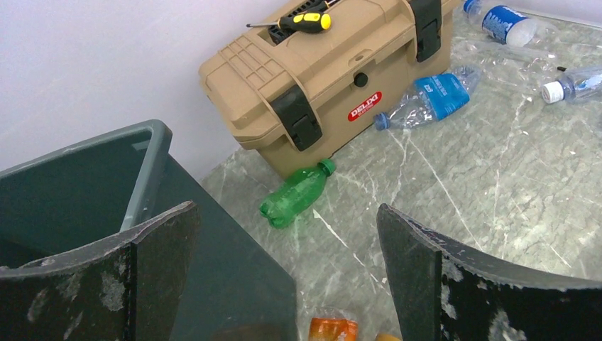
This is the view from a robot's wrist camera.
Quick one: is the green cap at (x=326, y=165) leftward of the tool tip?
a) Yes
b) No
b) No
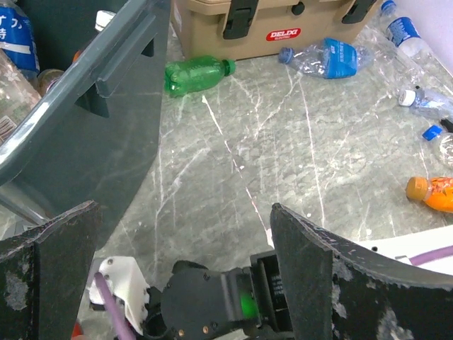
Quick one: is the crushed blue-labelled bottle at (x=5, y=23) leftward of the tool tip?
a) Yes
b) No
a) Yes
